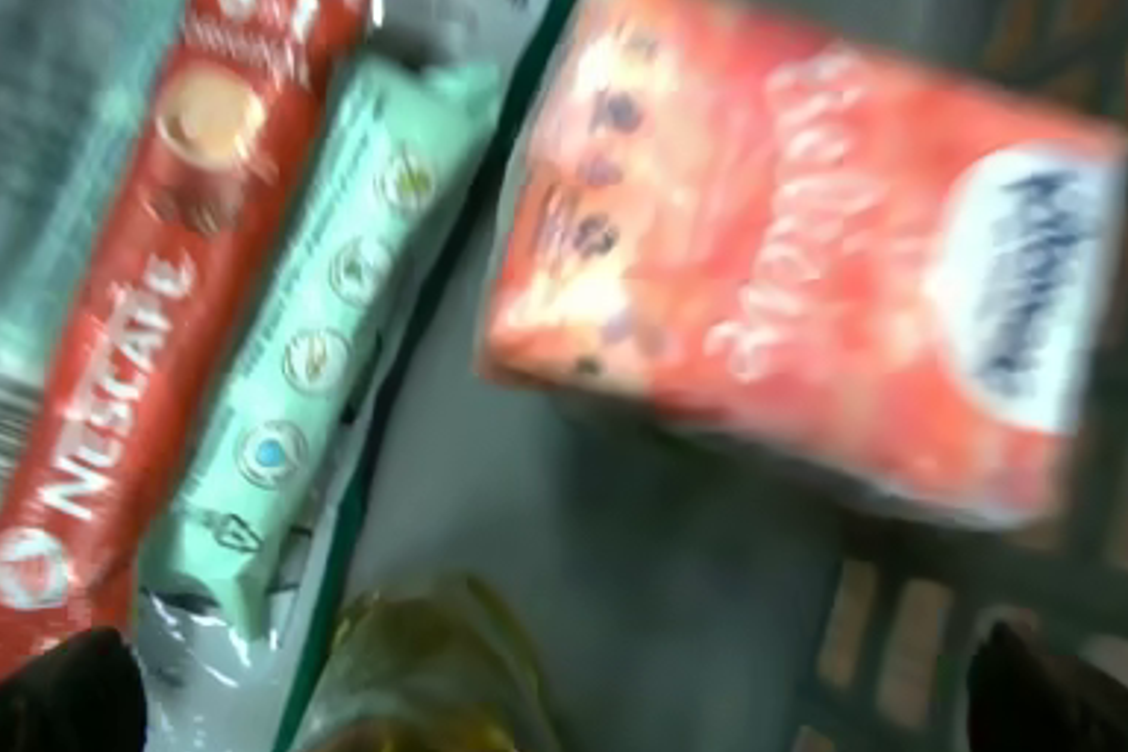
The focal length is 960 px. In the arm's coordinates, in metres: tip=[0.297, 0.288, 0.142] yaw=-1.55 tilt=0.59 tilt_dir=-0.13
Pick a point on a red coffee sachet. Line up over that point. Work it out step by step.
Red coffee sachet: at (154, 312)
Spot straight below the gripper: (507, 556)
Gap right in the image: about -0.063 m
Gap up in the image: about 0.045 m
Image right, in the arm's axes = (cos(yaw), sin(yaw)) = (cos(-1.55), sin(-1.55)) = (0.021, -1.000)
Image up, in the arm's axes = (-sin(yaw), cos(yaw)) = (1.000, 0.021)
Move = gap right * image right + gap up * image up = -0.063 * (0.021, -1.000) + 0.045 * (1.000, 0.021) = (0.044, 0.064) m
New position = tip + move = (0.297, 0.288) + (0.044, 0.064) = (0.341, 0.352) m
Length of the move = sqrt(0.044^2 + 0.064^2) = 0.078 m
Lined up already (within 0.02 m)? 0.078 >= 0.02, so no
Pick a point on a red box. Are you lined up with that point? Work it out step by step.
Red box: at (797, 277)
Spot straight below the gripper: (507, 556)
Gap right in the image: about 0.029 m
Gap up in the image: about 0.043 m
Image right, in the arm's axes = (cos(yaw), sin(yaw)) = (cos(-1.55), sin(-1.55)) = (0.021, -1.000)
Image up, in the arm's axes = (-sin(yaw), cos(yaw)) = (1.000, 0.021)
Move = gap right * image right + gap up * image up = 0.029 * (0.021, -1.000) + 0.043 * (1.000, 0.021) = (0.044, -0.028) m
New position = tip + move = (0.297, 0.288) + (0.044, -0.028) = (0.341, 0.260) m
Length of the move = sqrt(0.044^2 + (-0.028)^2) = 0.052 m
Lined up (within 0.02 m)? 0.052 >= 0.02, so no
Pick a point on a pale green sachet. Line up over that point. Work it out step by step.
Pale green sachet: at (315, 339)
Spot straight below the gripper: (507, 556)
Gap right in the image: about -0.038 m
Gap up in the image: about 0.043 m
Image right, in the arm's axes = (cos(yaw), sin(yaw)) = (cos(-1.55), sin(-1.55)) = (0.021, -1.000)
Image up, in the arm's axes = (-sin(yaw), cos(yaw)) = (1.000, 0.021)
Move = gap right * image right + gap up * image up = -0.038 * (0.021, -1.000) + 0.043 * (1.000, 0.021) = (0.042, 0.039) m
New position = tip + move = (0.297, 0.288) + (0.042, 0.039) = (0.339, 0.327) m
Length of the move = sqrt(0.042^2 + 0.039^2) = 0.057 m
Lined up already (within 0.02 m)? 0.057 >= 0.02, so no
